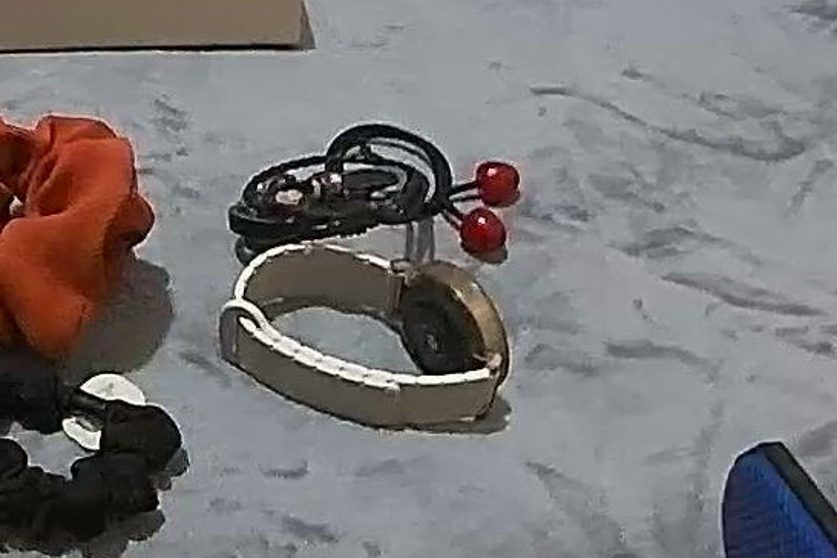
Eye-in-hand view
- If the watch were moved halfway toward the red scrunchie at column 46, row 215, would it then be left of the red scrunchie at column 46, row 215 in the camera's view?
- no
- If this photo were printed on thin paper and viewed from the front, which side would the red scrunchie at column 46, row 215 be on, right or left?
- left
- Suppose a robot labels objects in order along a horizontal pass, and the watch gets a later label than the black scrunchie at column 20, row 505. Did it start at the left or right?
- left
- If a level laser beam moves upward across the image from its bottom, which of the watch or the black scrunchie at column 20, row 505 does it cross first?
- the black scrunchie
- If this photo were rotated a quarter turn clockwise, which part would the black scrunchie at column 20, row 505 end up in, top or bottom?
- top
